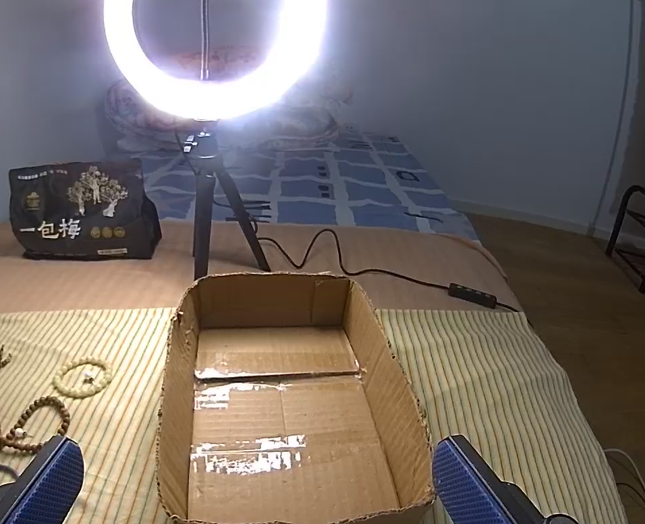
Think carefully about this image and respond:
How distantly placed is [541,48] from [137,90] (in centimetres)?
173.7

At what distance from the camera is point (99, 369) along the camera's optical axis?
0.356 m

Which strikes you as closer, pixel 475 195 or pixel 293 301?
pixel 293 301

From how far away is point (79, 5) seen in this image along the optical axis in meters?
0.880

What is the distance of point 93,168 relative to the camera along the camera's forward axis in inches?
19.69

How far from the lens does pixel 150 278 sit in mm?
512

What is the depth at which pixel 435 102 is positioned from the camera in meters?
1.608

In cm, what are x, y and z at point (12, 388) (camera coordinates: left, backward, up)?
(30.2, -31.0, -11.7)

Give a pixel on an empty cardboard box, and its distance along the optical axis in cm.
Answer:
(293,409), 33.4 cm

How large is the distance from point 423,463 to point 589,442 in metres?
0.227

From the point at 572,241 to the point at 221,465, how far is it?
1.973 meters

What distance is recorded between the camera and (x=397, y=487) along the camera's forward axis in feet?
0.886

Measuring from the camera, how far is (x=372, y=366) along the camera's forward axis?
35.6cm

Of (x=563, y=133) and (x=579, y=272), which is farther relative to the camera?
(x=563, y=133)

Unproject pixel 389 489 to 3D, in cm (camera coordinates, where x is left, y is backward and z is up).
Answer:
(-5.4, -26.9, -16.3)

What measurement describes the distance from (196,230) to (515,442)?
40.7 centimetres

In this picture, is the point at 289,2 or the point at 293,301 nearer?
the point at 289,2

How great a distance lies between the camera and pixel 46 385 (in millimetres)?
323
